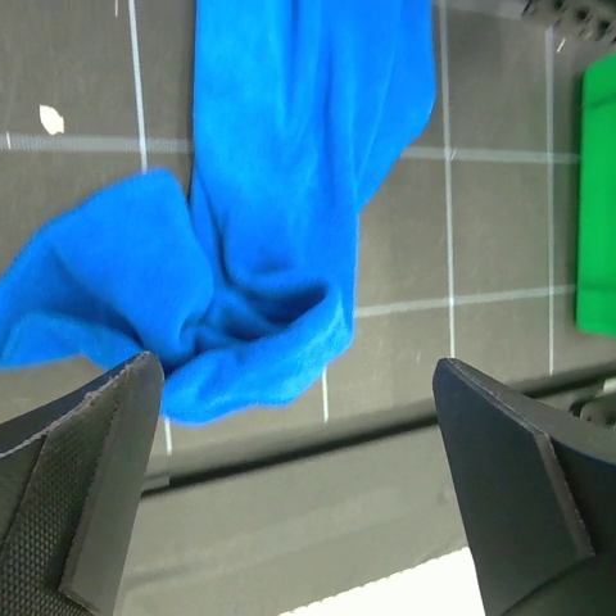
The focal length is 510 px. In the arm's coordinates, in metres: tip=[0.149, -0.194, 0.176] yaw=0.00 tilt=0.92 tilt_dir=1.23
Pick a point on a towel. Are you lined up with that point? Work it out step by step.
Towel: at (270, 193)
Spot straight below the gripper: (208, 340)
Offset right in the image ~ 0.044 m
Offset up in the image ~ 0.083 m
Image right, in the arm's axes = (cos(yaw), sin(yaw)) = (cos(0.00), sin(0.00)) = (1.000, 0.000)
Image up, in the arm's axes = (-sin(yaw), cos(yaw)) = (0.000, 1.000)
Move = offset right * image right + offset up * image up = 0.044 * (1.000, 0.000) + 0.083 * (0.000, 1.000) = (0.044, 0.083) m
Target = tip + move = (0.149, -0.194) + (0.044, 0.083) = (0.193, -0.111) m
Distance to move = sqrt(0.044**2 + 0.083**2) = 0.094 m
Lined up (within 0.02 m)? 0.094 >= 0.02, so no
